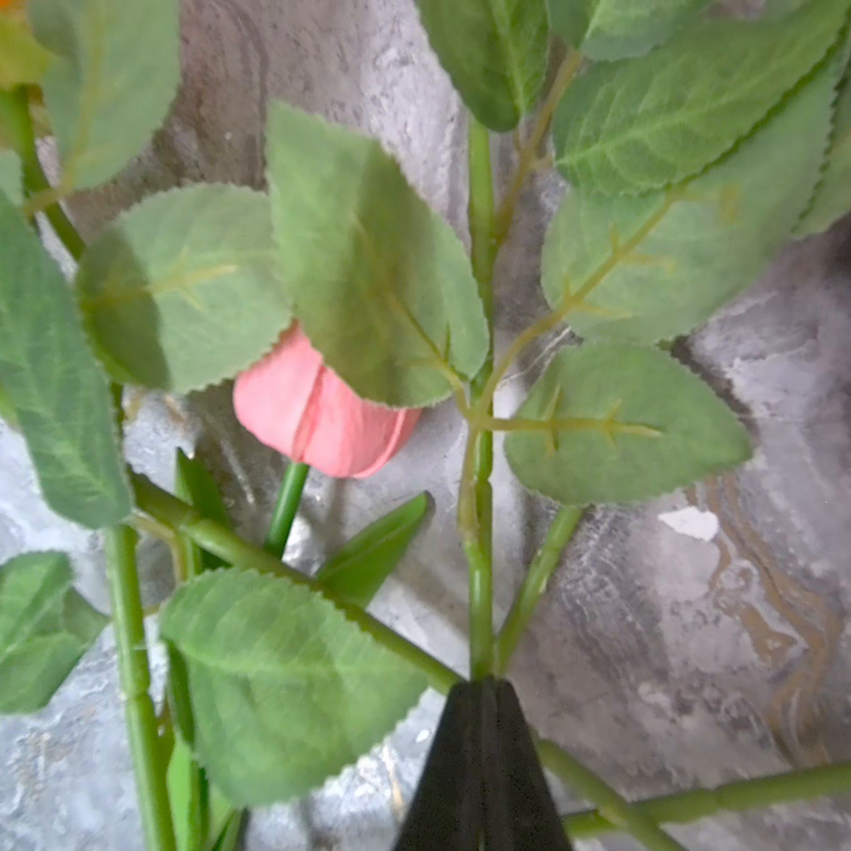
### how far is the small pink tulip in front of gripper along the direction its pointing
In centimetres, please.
1.7

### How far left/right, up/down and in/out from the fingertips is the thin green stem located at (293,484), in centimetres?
left: 4.2, up: 3.1, forward: 2.6

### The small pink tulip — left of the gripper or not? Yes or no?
yes

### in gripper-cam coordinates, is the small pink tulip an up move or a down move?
up

